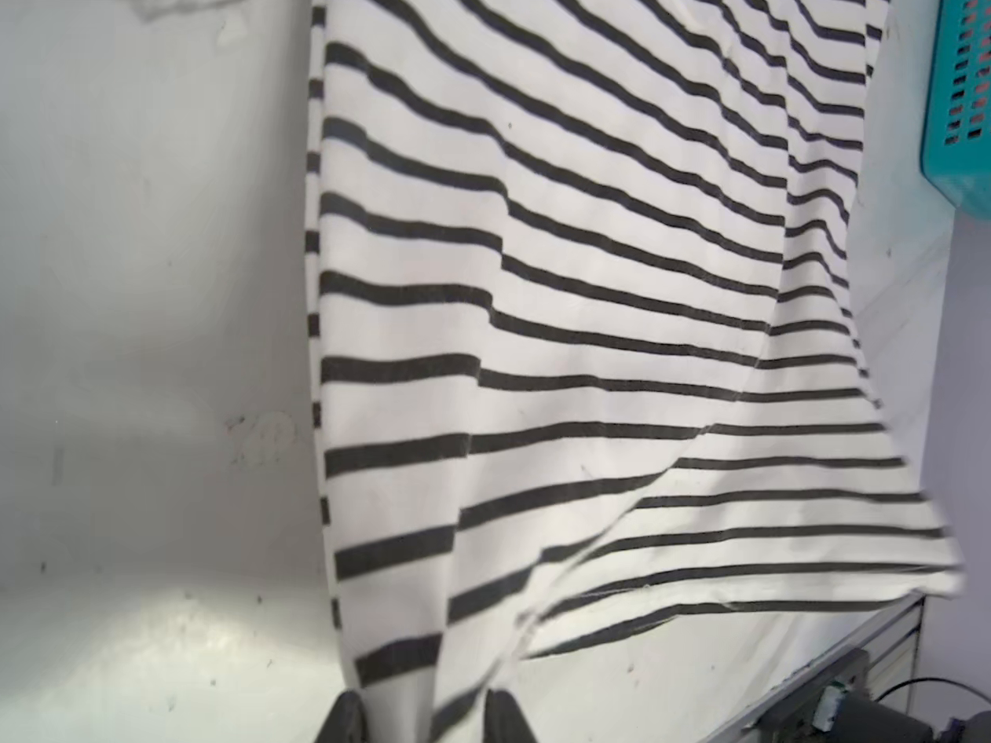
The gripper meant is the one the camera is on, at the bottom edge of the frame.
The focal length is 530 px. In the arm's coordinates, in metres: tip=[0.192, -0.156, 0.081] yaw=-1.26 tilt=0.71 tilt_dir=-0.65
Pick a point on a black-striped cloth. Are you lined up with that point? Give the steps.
Black-striped cloth: at (627, 270)
Where the gripper would land if lowered straight down: (424, 728)
Gap right in the picture ~ 0.131 m
Gap up in the picture ~ 0.097 m
Picture right, in the arm's axes = (cos(yaw), sin(yaw)) = (cos(-1.26), sin(-1.26)) = (0.306, -0.952)
Picture up, in the arm's axes = (-sin(yaw), cos(yaw)) = (0.952, 0.306)
Move = gap right * picture right + gap up * picture up = 0.131 * (0.306, -0.952) + 0.097 * (0.952, 0.306) = (0.132, -0.095) m
New position = tip + move = (0.192, -0.156) + (0.132, -0.095) = (0.324, -0.251) m
Distance to move = sqrt(0.132**2 + (-0.095)**2) = 0.163 m
Lined up (within 0.02 m)? 0.163 >= 0.02, so no
